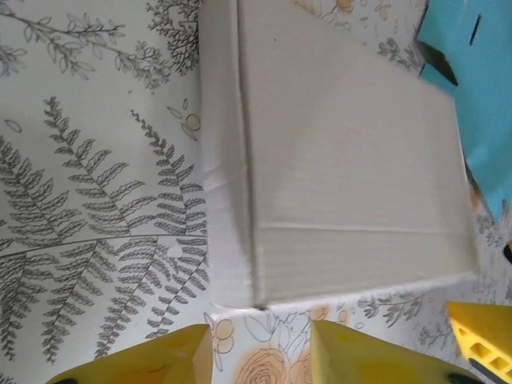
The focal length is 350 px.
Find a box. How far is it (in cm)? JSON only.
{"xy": [337, 192], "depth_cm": 14.7}
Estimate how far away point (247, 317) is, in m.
0.180
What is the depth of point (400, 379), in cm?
7.1
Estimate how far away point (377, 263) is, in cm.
16.0
